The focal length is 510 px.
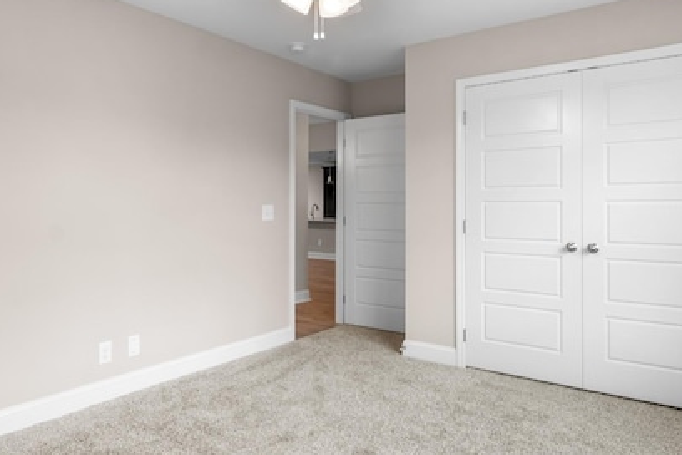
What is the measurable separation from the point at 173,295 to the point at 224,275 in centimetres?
50

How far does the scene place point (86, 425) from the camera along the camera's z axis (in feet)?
8.84

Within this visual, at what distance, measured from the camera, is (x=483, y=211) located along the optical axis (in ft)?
12.4

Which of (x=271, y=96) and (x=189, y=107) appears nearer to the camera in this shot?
(x=189, y=107)

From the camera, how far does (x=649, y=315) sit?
10.7 ft

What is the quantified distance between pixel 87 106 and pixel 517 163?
2.81 meters

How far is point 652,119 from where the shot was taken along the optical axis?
319cm

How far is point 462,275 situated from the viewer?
3862 millimetres

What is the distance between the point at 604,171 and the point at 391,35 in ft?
5.62

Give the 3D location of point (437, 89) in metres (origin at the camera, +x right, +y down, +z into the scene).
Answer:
(0.71, -1.04, 3.91)

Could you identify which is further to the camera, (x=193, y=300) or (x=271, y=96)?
(x=271, y=96)

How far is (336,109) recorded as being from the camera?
16.5 feet

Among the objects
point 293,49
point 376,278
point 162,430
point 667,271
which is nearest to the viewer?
point 162,430

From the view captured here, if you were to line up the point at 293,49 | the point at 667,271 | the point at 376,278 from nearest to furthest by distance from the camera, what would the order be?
the point at 667,271 < the point at 293,49 < the point at 376,278

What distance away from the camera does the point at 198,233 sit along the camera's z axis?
3.63 m

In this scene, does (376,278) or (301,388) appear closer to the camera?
(301,388)

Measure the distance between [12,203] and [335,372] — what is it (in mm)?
2312

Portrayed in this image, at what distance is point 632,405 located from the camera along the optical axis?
3.22 meters

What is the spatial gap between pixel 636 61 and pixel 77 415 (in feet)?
12.7

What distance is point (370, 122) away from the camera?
16.0 ft

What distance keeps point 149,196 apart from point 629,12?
10.5 feet

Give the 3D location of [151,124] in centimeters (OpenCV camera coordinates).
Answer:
(-125, -68, 327)

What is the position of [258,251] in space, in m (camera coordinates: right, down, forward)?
(-0.69, 0.19, 4.16)
